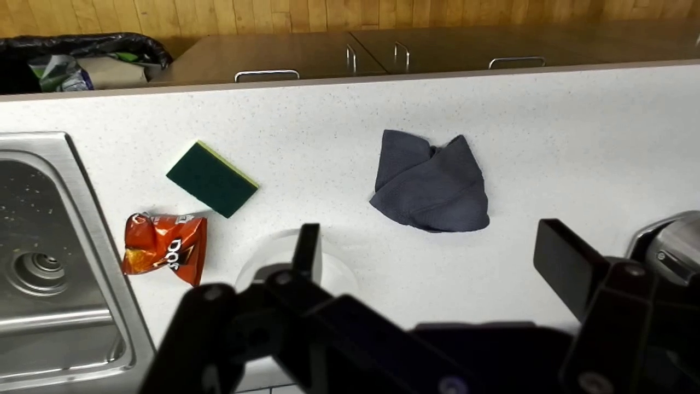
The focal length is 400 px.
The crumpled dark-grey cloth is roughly 17.1 cm across.
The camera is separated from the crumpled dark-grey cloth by 62.0 cm.
